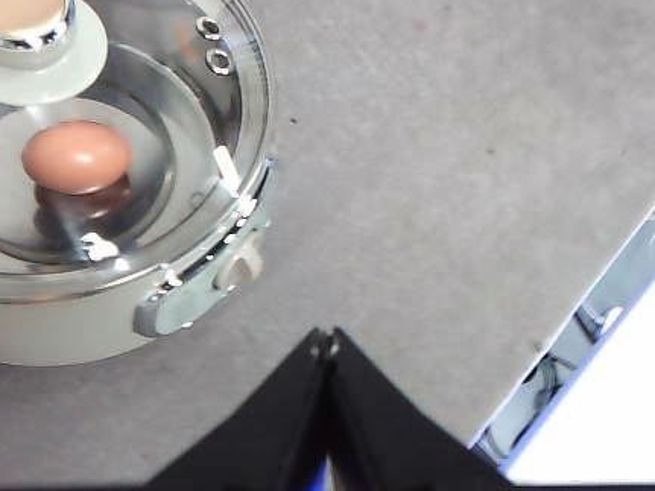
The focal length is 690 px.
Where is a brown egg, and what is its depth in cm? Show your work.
Location: (76, 157)
Edge pixels: (75, 120), (75, 193)
Span in pixels = 193 − 120 = 73 px
Actual span ≈ 4.2 cm
Distance = focal length × actual span / span in pixels = 690 × 4.2 / 73 = 39.7 cm
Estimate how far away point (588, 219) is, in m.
0.549
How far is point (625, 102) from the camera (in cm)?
60.9
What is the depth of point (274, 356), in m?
0.454
